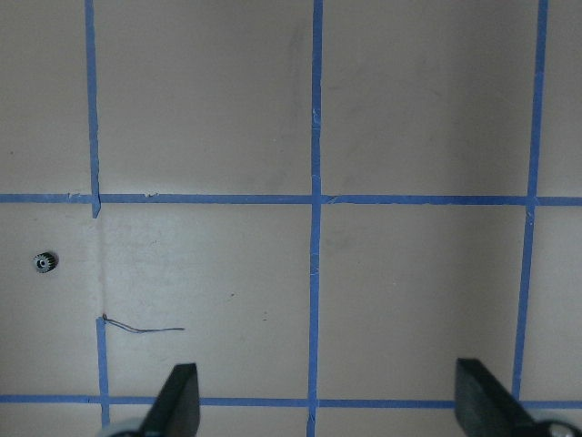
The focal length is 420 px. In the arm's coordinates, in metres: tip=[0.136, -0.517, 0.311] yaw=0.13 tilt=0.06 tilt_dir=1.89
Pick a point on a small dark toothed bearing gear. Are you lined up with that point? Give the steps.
Small dark toothed bearing gear: at (45, 261)
Going straight down, the gripper lands at: (308, 256)
Offset right in the picture ≈ -0.294 m
Offset up in the picture ≈ 0.000 m
Picture right, in the arm's axes = (cos(yaw), sin(yaw)) = (cos(0.13), sin(0.13)) = (0.992, 0.130)
Picture up, in the arm's axes = (-sin(yaw), cos(yaw)) = (-0.130, 0.992)
Move = offset right × picture right + offset up × picture up = -0.294 × (0.992, 0.130) + 0.000 × (-0.130, 0.992) = (-0.292, -0.038) m
Goal = tip + move = (0.136, -0.517) + (-0.292, -0.038) = (-0.156, -0.555) m
Distance to move = √((-0.292)² + (-0.038)²) = 0.294 m
Lined up (within 0.02 m)? 0.294 ≥ 0.02, so no
